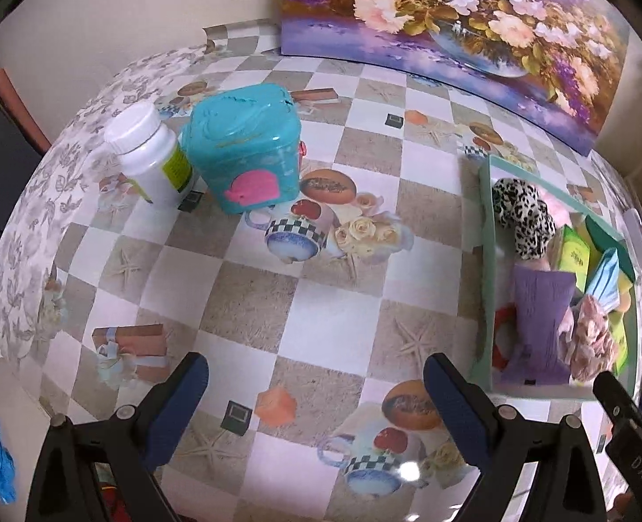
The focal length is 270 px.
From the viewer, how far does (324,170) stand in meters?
0.253

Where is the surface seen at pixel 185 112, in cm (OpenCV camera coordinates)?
(-18.6, -21.0, 30.3)

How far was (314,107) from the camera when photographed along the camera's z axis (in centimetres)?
29.4

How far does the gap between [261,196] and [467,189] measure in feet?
0.668

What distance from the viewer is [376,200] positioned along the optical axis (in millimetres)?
240

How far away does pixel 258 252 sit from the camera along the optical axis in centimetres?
22.0

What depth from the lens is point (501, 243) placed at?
22.2 centimetres

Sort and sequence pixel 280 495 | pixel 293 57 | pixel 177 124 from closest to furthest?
pixel 280 495 < pixel 177 124 < pixel 293 57

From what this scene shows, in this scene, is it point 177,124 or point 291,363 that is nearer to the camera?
point 291,363

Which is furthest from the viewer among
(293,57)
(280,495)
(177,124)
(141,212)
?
(293,57)

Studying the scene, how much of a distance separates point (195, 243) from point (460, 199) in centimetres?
25.6

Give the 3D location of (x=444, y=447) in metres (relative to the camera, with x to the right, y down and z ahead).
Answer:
(0.098, 0.143, 0.158)

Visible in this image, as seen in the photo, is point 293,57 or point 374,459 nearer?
point 374,459

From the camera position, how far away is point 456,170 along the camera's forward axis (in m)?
0.257

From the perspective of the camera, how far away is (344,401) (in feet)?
0.575

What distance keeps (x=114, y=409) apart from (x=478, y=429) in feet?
0.879

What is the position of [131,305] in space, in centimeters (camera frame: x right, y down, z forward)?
(-17.1, 3.7, 20.0)

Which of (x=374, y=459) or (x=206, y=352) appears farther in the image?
(x=206, y=352)

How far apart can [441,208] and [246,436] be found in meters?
0.257

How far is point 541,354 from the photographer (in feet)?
0.456

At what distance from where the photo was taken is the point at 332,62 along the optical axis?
1.125 ft

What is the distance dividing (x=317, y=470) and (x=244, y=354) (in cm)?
10.5

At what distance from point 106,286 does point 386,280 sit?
26.4 cm
